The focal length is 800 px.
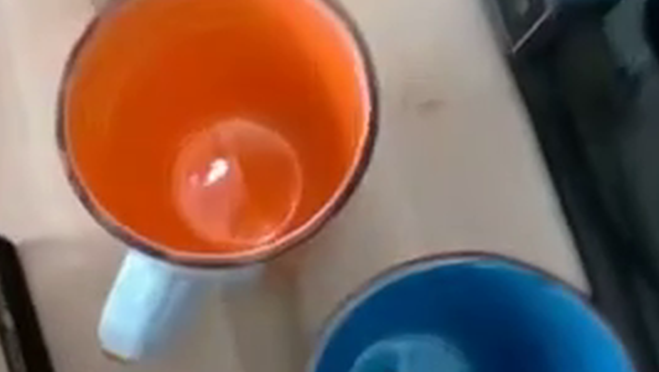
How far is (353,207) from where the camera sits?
1.048 ft

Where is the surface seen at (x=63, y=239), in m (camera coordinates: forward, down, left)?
(0.311, 0.021, 0.107)

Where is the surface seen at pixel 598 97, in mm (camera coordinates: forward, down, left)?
(297, -29, -90)

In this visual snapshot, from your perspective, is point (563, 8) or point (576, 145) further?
point (576, 145)

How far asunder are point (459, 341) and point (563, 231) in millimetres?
67

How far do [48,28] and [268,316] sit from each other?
0.497 feet

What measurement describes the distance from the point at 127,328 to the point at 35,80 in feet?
0.482

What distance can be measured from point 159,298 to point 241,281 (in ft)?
0.285

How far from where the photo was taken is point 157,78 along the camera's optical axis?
10.32 inches

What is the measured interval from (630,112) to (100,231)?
197 mm

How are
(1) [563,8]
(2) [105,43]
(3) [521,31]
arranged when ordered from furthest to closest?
(3) [521,31]
(1) [563,8]
(2) [105,43]

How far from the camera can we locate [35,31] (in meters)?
0.331

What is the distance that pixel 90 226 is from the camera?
31.3cm

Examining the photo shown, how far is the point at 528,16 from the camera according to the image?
304mm

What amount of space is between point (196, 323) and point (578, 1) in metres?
0.173

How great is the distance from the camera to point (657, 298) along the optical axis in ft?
1.036

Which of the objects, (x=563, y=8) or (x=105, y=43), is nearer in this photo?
(x=105, y=43)

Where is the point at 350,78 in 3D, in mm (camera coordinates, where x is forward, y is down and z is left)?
(228, -29, -5)

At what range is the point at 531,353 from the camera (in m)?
0.251

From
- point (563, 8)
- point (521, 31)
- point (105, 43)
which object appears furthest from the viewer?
point (521, 31)

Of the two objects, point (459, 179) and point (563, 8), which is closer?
point (563, 8)

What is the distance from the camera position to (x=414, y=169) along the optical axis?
32.4 centimetres

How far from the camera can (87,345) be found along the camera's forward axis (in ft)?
0.989
